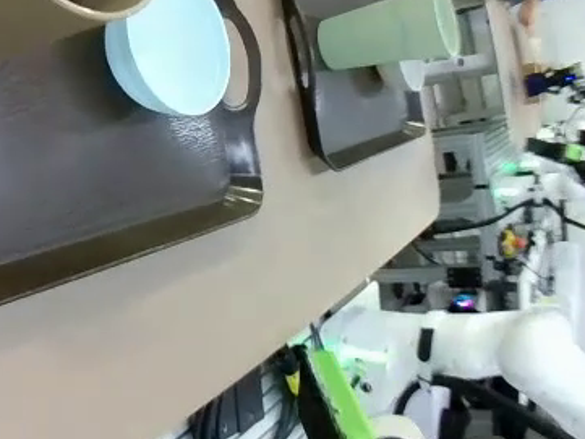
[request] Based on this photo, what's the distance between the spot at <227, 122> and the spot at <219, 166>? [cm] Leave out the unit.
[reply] 4.2
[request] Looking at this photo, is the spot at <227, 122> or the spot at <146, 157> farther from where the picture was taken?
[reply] spot at <227, 122>
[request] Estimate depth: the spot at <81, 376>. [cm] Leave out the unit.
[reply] 38.6
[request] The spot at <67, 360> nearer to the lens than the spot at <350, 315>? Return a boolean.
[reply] true
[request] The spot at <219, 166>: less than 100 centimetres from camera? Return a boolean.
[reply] true
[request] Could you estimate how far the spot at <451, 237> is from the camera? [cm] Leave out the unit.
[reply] 282.4
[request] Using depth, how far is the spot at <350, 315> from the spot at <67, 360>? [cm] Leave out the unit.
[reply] 72.0
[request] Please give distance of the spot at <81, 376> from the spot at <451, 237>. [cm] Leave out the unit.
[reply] 260.8
